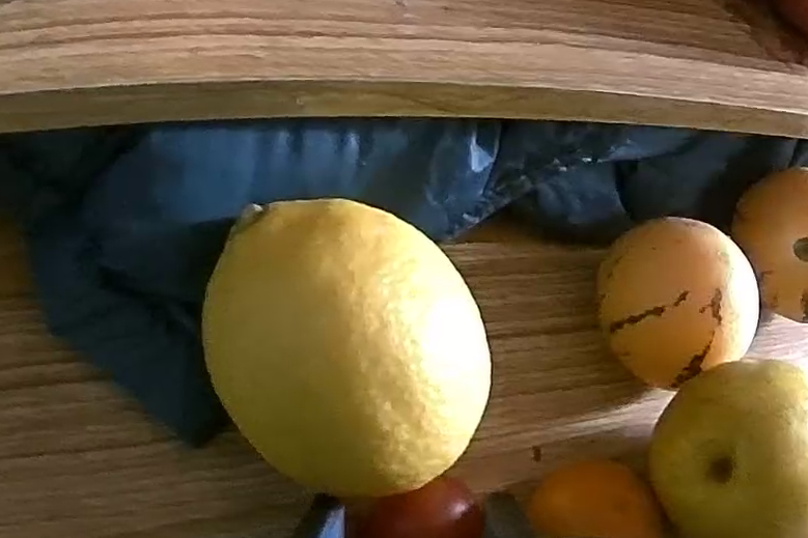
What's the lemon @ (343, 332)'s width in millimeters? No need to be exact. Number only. 54
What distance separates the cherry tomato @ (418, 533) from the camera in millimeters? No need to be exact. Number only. 156
